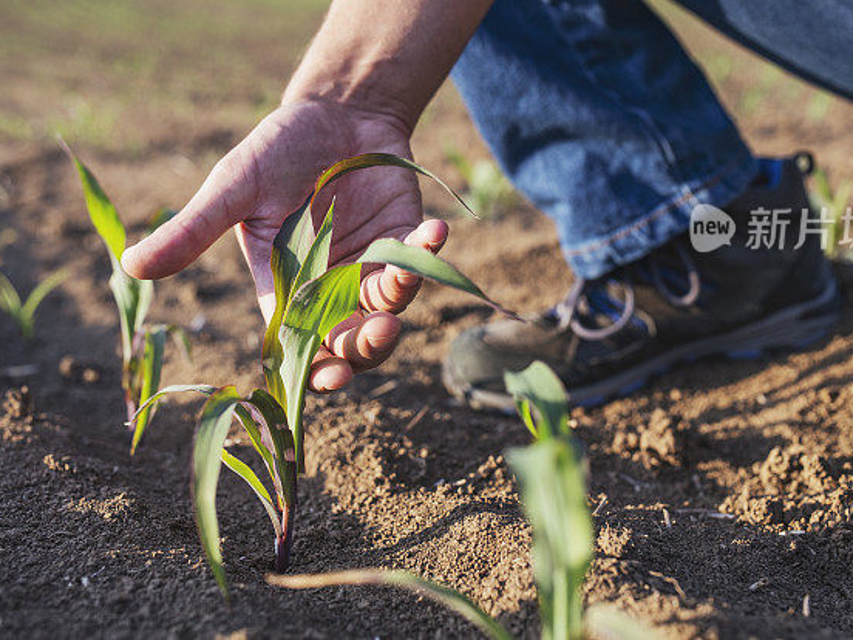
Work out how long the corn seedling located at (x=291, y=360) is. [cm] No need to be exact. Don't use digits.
twenty-two centimetres

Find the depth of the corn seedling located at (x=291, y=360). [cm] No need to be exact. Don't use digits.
fifty-nine centimetres

